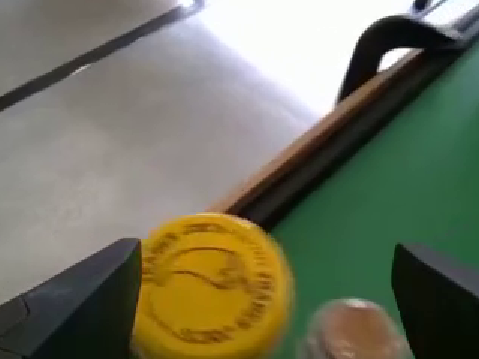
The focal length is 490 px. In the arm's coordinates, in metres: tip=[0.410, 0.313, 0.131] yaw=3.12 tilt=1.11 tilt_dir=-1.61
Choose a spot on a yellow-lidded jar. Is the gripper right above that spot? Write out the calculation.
Yellow-lidded jar: at (208, 316)
Spot straight below the gripper: (259, 325)
Gap right in the image ≈ -0.013 m
Gap up in the image ≈ 0.002 m
Image right, in the arm's axes = (cos(yaw), sin(yaw)) = (cos(3.12), sin(3.12)) = (-1.000, 0.022)
Image up, in the arm's axes = (-sin(yaw), cos(yaw)) = (-0.022, -1.000)
Move = gap right × image right + gap up × image up = -0.013 × (-1.000, 0.022) + 0.002 × (-0.022, -1.000) = (0.013, -0.002) m
New position = tip + move = (0.410, 0.313) + (0.013, -0.002) = (0.423, 0.311) m
Length of the move = √(0.013² + (-0.002)²) = 0.013 m
Lined up (within 0.02 m)? 0.013 < 0.02, so yes
